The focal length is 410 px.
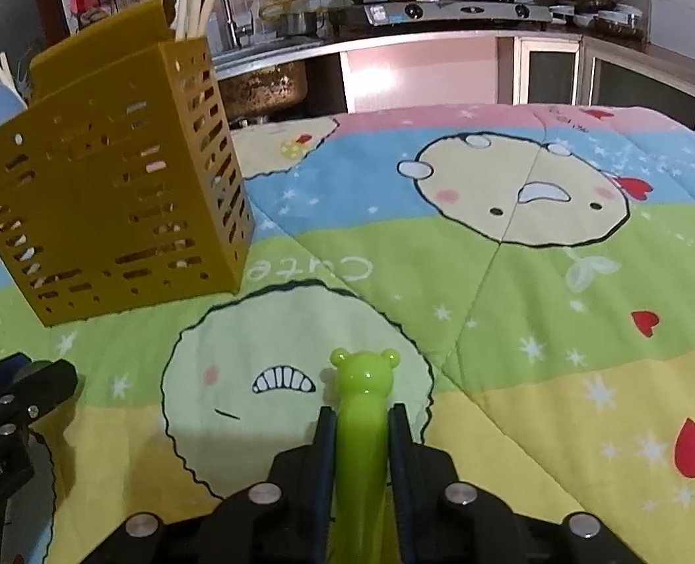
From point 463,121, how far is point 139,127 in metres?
0.26

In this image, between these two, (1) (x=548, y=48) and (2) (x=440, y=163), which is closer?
(2) (x=440, y=163)

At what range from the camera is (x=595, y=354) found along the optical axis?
13.9 cm

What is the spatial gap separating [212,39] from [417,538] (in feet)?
5.17

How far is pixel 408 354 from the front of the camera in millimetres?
160

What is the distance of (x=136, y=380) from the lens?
0.551ft

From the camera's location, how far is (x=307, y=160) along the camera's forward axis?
1.006 feet

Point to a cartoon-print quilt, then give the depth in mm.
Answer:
[590, 326], 149 mm

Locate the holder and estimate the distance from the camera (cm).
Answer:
[108,208], 17.4 cm

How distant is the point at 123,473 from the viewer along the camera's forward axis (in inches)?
5.22

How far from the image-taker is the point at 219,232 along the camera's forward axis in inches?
7.60

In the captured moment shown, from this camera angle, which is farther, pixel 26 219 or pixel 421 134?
pixel 421 134

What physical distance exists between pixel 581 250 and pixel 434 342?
96mm

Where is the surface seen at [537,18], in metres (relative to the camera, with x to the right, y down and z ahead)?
(0.633, -0.915, 1.065)

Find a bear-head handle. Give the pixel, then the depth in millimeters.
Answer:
[360,425], 113 millimeters

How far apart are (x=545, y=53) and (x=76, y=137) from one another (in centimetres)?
142.2

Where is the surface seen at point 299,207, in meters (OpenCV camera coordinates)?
(-0.031, -0.048, 0.260)

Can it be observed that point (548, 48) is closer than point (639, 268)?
No

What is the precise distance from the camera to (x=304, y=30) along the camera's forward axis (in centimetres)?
122.2

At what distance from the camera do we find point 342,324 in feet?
0.58
